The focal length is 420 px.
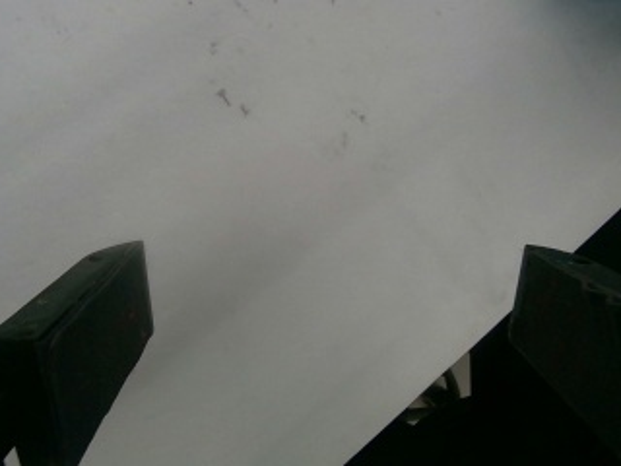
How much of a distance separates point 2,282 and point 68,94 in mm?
73

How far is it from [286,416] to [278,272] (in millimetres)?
62

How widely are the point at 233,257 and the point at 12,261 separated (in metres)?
0.08

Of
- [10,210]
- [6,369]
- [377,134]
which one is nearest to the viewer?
[6,369]

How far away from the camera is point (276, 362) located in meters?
0.18

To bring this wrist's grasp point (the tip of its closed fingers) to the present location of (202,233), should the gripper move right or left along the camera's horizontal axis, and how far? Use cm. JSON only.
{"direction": "left", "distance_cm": 4.7}

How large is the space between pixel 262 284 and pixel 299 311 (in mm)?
20

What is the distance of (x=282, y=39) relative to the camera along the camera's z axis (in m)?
0.17

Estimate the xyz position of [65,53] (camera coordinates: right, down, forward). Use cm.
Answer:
(-9.0, -6.6, 14.8)

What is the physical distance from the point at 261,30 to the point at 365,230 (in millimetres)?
94

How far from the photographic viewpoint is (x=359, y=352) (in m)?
0.19

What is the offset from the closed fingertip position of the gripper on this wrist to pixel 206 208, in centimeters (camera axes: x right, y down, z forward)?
(-4.5, -1.6, 5.2)

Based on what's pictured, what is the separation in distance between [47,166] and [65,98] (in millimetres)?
26

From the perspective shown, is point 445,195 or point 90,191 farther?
point 445,195

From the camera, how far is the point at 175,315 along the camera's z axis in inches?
6.40

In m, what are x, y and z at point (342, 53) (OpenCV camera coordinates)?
(0.013, -0.076, 0.178)

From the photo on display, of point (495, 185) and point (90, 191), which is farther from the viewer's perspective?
point (495, 185)

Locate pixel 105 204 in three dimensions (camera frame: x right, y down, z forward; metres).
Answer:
(-0.077, -0.011, 0.154)

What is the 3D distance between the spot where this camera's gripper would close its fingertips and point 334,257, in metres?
0.07

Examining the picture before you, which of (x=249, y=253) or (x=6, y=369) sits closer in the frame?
(x=6, y=369)

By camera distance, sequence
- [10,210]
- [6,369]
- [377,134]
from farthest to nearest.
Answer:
[377,134], [10,210], [6,369]

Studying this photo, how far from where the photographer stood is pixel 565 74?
0.21 metres

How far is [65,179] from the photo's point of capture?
14.9 cm

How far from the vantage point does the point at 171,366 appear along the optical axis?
0.16 meters

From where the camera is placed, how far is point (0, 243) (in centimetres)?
14.4

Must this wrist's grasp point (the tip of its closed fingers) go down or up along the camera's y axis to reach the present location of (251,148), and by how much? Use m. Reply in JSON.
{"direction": "up", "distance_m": 0.041}

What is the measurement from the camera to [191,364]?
0.17 m
